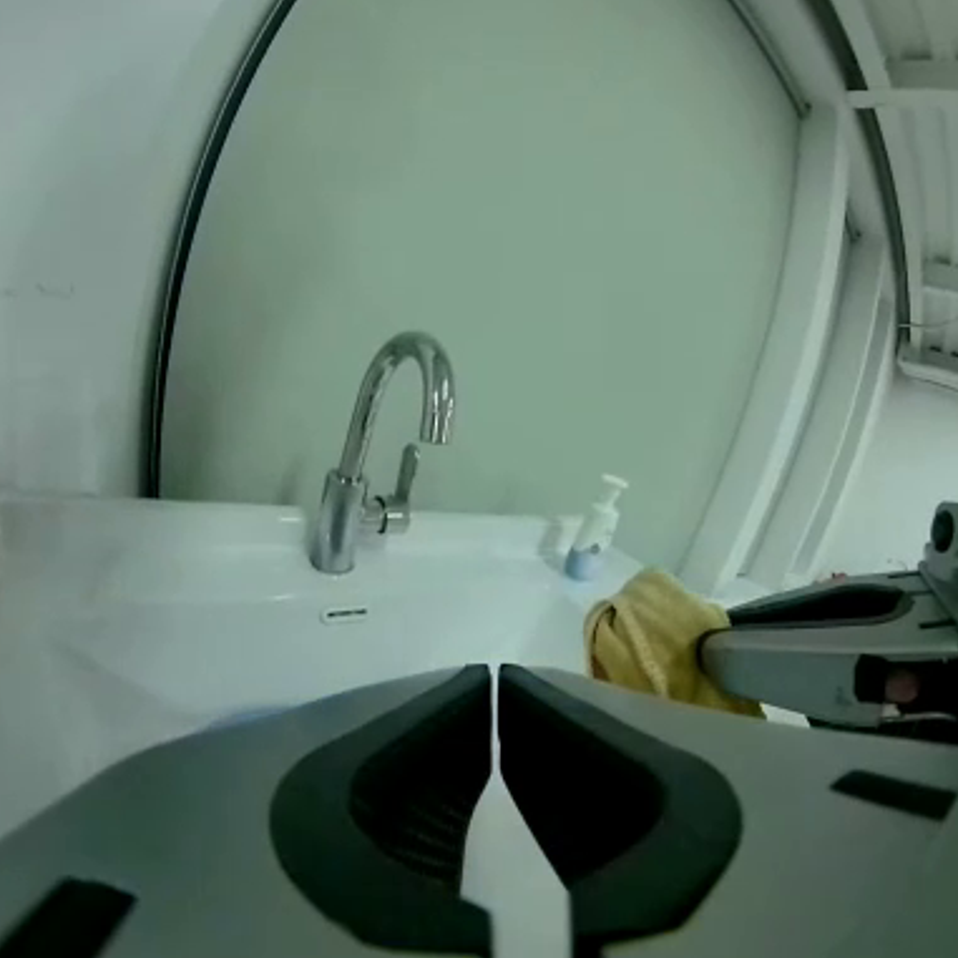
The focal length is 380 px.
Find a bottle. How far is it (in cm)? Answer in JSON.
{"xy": [592, 541], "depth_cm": 54.9}
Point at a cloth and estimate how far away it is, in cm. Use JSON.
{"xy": [642, 634], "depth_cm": 15.4}
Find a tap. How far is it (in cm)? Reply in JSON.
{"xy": [350, 514], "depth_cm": 37.9}
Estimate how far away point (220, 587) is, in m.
0.30
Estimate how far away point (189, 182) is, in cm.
32.6
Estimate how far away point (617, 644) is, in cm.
15.7
